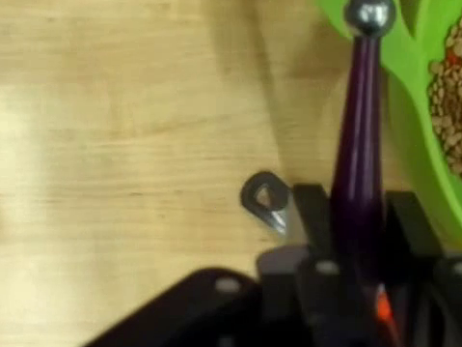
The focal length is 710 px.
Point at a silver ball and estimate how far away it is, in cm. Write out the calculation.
Pixel: (370, 5)
Edge pixels: (344, 13), (394, 13)
Size in the image = 394 − 344 = 50 px
True size ≈ 1.1 cm
Depth = focal length × true size ÷ size in the image = 710 × 1.1 ÷ 50 = 15.6 cm
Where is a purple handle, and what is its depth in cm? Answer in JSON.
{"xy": [358, 215], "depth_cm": 16.0}
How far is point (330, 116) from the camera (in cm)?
32.5
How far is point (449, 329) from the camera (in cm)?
11.7
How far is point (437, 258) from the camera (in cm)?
13.4
